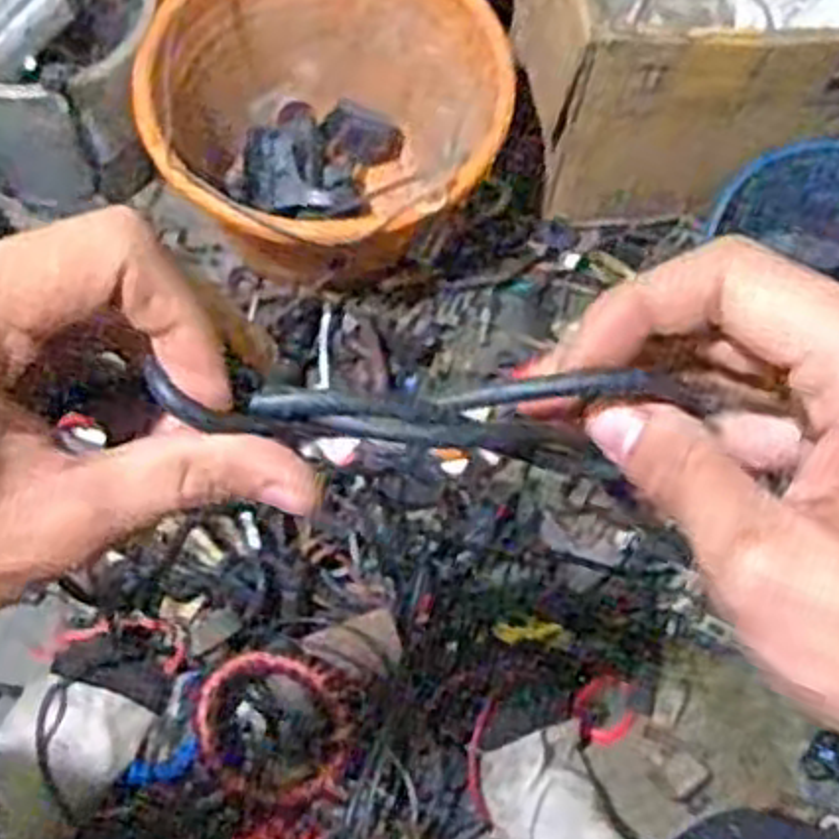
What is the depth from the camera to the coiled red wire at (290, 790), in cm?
73.7
